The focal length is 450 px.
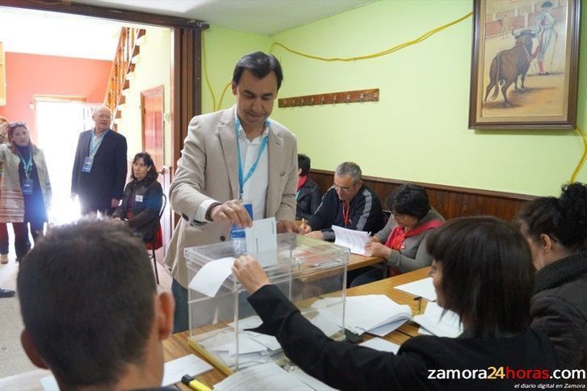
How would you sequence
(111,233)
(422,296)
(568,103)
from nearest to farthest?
(111,233) < (422,296) < (568,103)

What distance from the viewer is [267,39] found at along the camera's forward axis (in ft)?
15.8

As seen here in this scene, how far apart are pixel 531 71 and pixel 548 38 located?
0.19 m

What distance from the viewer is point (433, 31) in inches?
122

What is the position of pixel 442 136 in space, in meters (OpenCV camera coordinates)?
(1.03, -0.41, 3.13)

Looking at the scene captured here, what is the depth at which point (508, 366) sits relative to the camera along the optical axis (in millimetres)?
881

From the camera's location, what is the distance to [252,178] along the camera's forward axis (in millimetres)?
1674

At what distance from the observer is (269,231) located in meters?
1.30

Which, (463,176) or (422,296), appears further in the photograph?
(463,176)

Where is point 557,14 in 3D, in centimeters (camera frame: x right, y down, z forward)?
(142, -97, 242)

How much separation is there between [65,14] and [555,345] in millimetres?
4090

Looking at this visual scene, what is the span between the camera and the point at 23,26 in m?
6.13

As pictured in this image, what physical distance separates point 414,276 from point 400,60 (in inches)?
74.6

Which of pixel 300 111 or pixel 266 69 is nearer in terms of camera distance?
pixel 266 69

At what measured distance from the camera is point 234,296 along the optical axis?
119 centimetres

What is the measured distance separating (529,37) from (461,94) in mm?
540

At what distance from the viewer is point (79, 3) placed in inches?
147

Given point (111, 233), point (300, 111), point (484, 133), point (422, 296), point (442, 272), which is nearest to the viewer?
point (111, 233)

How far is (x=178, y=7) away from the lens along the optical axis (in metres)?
3.85

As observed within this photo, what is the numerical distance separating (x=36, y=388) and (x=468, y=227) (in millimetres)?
1104

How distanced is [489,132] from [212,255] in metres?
2.20

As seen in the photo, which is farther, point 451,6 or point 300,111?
point 300,111

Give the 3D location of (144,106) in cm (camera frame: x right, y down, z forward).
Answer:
(-180, -108, 543)
